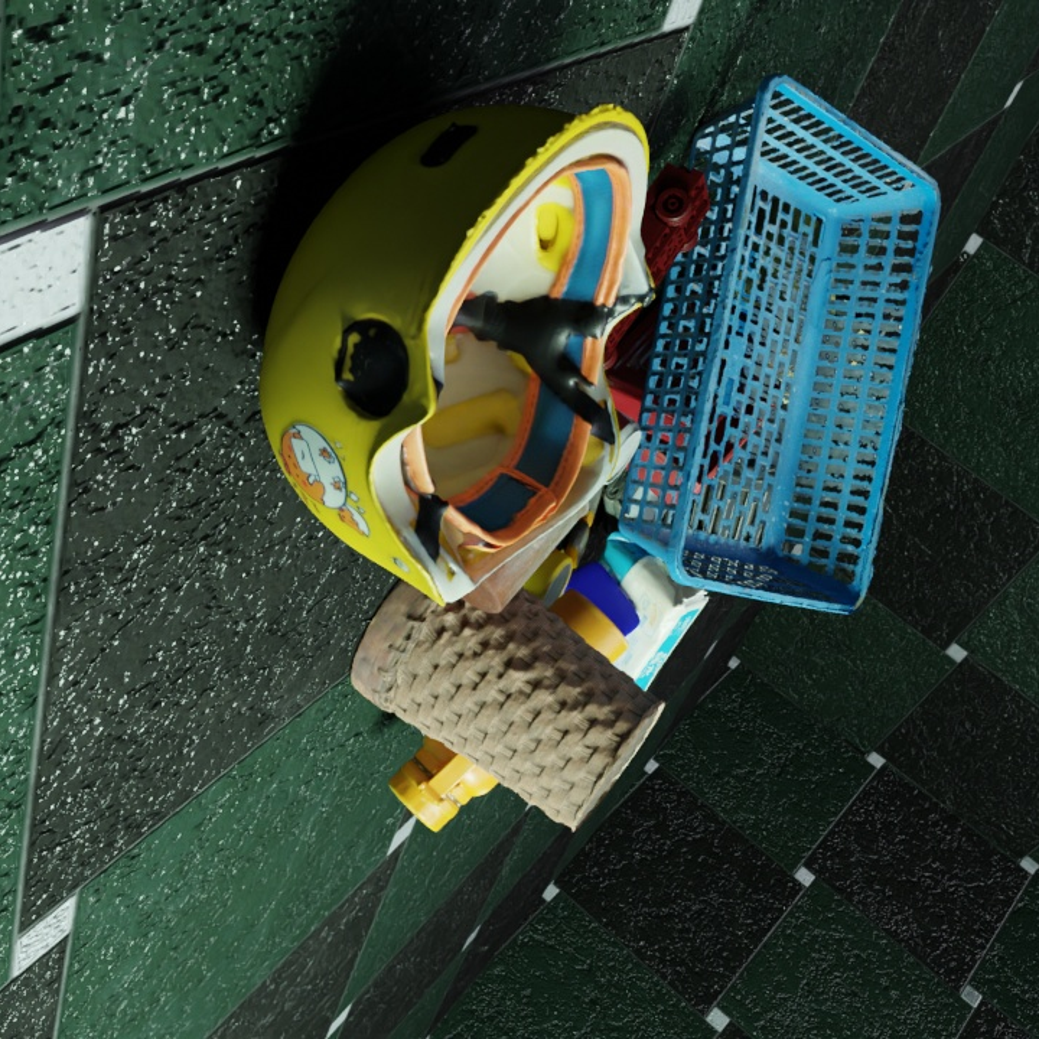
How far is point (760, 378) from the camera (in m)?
0.976
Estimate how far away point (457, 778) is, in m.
1.105
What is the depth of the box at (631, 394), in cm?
115.3
